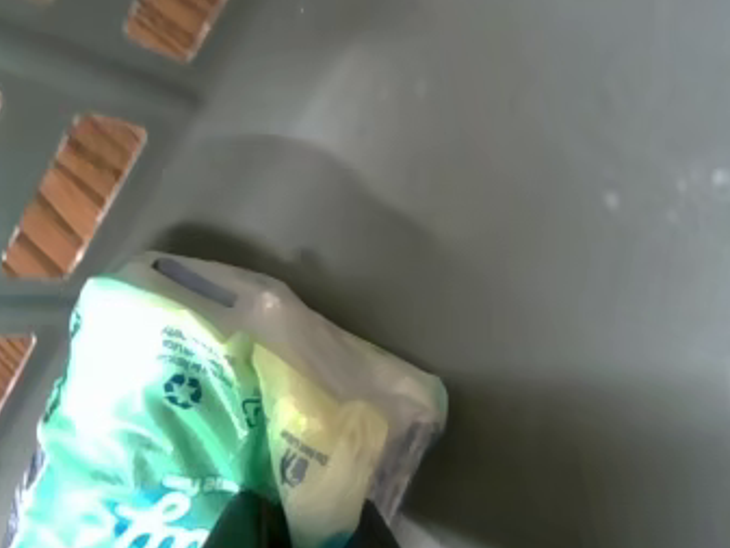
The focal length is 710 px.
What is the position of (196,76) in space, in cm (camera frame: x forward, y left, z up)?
(9.6, 2.3, 2.7)

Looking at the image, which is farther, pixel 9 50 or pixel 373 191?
pixel 373 191

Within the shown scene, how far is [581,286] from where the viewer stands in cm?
9.4

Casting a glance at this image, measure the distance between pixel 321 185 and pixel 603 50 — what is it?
4.2 centimetres

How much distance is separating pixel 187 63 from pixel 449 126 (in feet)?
0.120

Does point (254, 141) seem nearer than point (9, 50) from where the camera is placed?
No

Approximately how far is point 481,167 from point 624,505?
0.159ft

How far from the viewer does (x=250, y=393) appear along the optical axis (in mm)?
85

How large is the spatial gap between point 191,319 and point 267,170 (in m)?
0.029

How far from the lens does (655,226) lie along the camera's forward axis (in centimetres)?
9.1

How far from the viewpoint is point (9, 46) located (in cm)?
7.2

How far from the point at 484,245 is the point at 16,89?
6.2cm

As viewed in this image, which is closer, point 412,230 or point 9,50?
point 9,50

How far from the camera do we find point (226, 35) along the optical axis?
3.77 inches

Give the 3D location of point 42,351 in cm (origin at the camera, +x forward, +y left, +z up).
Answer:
(10.7, 5.1, -1.2)

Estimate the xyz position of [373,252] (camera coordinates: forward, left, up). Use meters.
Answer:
(0.104, -0.001, 0.003)

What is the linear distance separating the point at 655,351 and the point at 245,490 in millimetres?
54

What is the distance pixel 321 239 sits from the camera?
106 mm

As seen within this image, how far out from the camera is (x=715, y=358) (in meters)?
0.090

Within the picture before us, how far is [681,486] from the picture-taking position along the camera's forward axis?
0.092 metres

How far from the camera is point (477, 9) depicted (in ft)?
0.315
